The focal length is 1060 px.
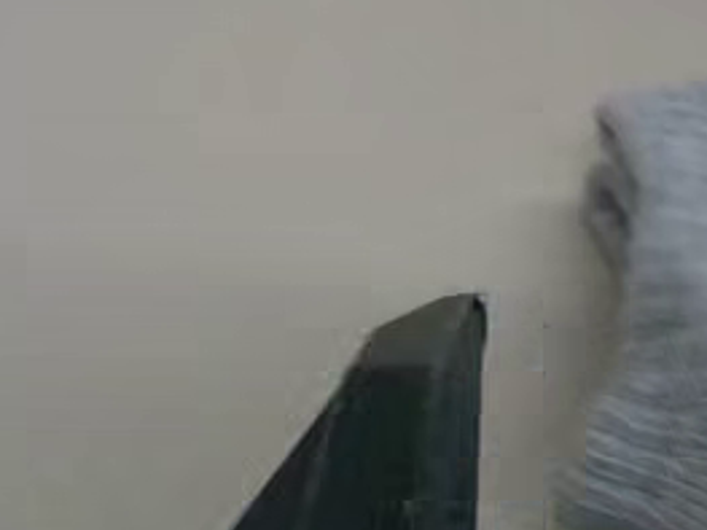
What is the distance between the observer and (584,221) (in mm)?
141

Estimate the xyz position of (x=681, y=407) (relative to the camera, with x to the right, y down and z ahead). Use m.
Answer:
(0.030, 0.013, 0.093)

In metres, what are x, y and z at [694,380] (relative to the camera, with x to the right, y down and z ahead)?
(0.031, 0.011, 0.095)

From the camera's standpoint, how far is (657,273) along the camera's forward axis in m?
0.104

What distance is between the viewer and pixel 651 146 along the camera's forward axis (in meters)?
0.118

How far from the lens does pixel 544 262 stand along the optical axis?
13.6cm

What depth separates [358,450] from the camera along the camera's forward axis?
0.231 feet

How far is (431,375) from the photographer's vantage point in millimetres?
75

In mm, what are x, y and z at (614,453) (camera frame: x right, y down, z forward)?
(23, 17, 91)

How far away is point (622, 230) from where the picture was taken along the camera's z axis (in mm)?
137

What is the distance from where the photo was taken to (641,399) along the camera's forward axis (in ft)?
0.310

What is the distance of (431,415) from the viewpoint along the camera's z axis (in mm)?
72
